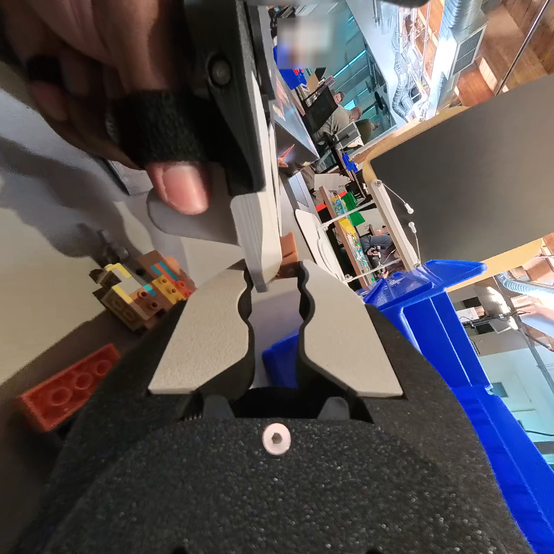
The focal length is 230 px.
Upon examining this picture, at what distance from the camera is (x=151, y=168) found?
8.8 cm

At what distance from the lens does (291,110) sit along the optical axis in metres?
0.46

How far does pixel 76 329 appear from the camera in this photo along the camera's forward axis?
0.12 metres

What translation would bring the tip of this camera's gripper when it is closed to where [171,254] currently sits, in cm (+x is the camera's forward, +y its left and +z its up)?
(3.6, 8.2, 0.9)

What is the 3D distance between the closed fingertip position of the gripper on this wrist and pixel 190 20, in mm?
104

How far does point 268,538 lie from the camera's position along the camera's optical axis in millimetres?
38

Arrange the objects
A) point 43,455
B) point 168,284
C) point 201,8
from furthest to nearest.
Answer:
point 168,284, point 43,455, point 201,8

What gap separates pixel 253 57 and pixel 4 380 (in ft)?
0.51

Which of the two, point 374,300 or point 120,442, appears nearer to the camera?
point 120,442

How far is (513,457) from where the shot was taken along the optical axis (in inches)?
9.22

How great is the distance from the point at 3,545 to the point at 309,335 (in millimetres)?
123

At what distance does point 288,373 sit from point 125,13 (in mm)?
205

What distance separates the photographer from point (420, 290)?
0.15m

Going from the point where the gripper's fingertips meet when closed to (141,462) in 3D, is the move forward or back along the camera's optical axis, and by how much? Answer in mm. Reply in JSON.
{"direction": "back", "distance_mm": 99}

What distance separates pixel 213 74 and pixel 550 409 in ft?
26.28

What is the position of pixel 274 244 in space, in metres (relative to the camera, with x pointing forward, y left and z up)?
(0.111, 0.001, 0.015)

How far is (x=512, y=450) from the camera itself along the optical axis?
24.2 cm

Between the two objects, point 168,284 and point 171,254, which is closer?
point 168,284

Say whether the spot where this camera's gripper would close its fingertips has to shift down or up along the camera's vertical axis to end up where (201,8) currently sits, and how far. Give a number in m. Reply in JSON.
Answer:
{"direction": "up", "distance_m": 0.068}

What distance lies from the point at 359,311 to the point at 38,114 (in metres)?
0.21

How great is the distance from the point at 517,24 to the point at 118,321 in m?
5.67

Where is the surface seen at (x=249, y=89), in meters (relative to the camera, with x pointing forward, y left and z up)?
(0.075, 0.009, 0.061)

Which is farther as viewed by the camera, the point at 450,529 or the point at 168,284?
the point at 168,284

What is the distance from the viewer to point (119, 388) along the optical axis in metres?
0.06

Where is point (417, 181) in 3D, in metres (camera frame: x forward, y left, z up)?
(0.482, -0.291, 0.198)

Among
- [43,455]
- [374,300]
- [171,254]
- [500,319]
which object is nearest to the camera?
[43,455]

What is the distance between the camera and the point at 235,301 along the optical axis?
94 mm
